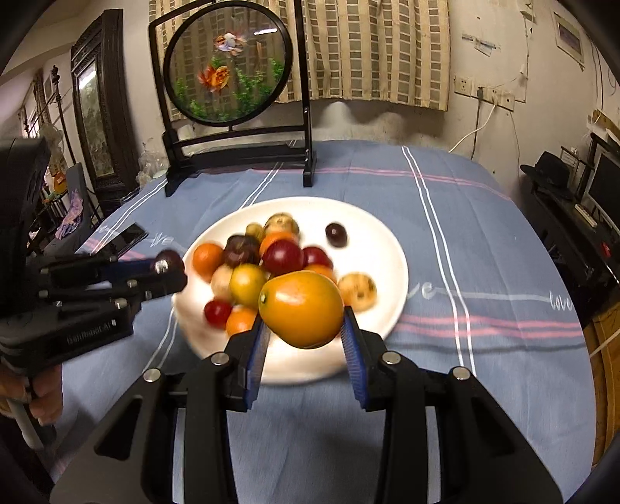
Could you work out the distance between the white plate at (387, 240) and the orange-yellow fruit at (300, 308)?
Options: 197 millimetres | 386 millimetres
197 millimetres
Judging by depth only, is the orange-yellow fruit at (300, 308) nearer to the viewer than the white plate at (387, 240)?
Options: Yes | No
Yes
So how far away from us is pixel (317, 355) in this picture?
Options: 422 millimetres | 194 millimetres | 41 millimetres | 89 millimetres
194 millimetres
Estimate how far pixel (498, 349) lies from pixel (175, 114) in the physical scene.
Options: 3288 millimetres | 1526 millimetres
1526 millimetres
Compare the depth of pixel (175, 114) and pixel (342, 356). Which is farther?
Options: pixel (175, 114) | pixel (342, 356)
pixel (175, 114)
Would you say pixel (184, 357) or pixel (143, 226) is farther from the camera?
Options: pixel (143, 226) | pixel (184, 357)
pixel (143, 226)
